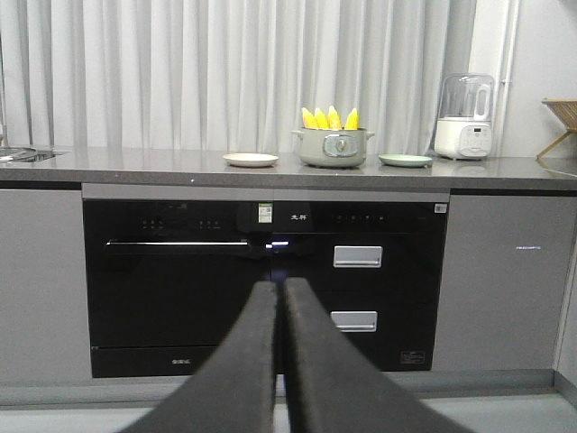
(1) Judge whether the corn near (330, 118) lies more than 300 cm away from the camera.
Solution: No
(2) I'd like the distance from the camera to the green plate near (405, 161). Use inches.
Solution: Approximately 64.3 in.
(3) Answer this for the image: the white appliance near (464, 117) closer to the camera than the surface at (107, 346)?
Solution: No
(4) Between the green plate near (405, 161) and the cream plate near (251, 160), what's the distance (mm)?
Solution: Approximately 563 mm.
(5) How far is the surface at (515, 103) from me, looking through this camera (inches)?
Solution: Looks like 81.8 in.
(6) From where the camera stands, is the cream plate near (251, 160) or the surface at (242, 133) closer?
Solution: The cream plate near (251, 160).
